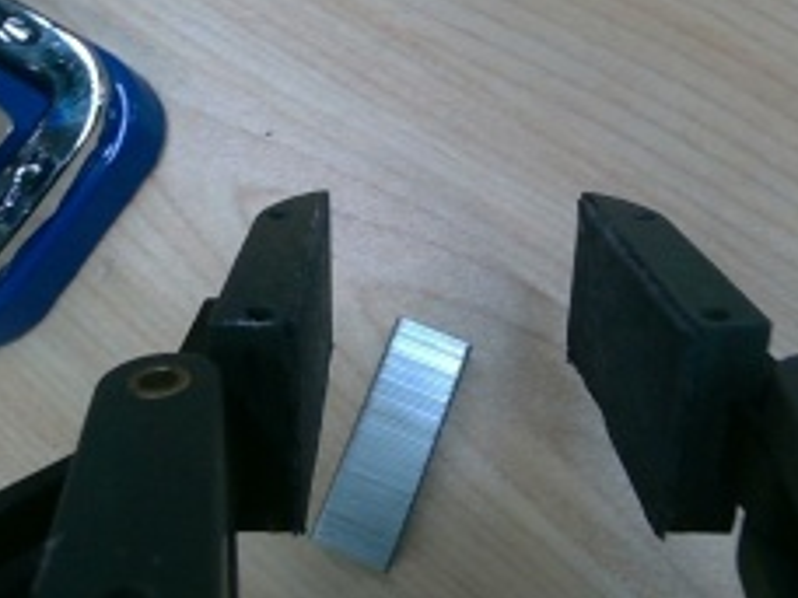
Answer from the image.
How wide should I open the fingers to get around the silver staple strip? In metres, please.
0.012 m.
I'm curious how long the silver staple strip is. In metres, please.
0.034 m.
